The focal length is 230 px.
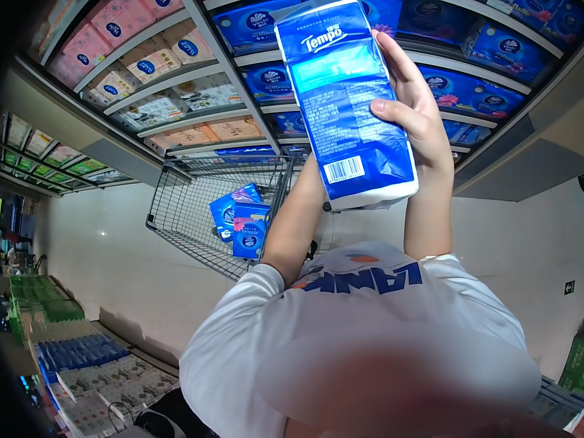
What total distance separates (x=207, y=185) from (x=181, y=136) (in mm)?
416

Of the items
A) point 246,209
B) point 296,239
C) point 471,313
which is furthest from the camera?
point 246,209

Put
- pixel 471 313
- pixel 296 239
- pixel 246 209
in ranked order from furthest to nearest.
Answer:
pixel 246 209 > pixel 296 239 > pixel 471 313

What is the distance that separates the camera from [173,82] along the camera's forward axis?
0.791 meters

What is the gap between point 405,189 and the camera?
21.1cm

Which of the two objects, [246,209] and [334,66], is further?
[246,209]

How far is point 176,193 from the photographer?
1.117 meters

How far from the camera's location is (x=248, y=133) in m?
1.208

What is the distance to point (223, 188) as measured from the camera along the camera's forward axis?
1219 millimetres

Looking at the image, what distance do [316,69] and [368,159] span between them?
0.110 metres

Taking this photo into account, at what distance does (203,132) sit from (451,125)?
54.40 inches

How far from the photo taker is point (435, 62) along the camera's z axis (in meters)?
0.472

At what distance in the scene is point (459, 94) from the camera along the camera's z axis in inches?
24.59

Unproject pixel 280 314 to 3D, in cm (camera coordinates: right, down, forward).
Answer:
(-1.5, 10.7, 23.9)

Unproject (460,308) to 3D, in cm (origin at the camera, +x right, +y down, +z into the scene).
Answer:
(19.1, 10.7, 19.2)

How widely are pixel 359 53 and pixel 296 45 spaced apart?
68mm

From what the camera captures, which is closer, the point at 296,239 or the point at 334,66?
the point at 334,66

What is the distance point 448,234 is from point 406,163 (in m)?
0.199

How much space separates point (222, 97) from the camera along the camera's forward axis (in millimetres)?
914

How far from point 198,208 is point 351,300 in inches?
44.27

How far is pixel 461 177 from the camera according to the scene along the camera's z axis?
125.4 centimetres

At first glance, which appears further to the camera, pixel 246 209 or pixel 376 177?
pixel 246 209

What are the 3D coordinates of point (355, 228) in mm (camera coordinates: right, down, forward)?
(415, 64, 1441)
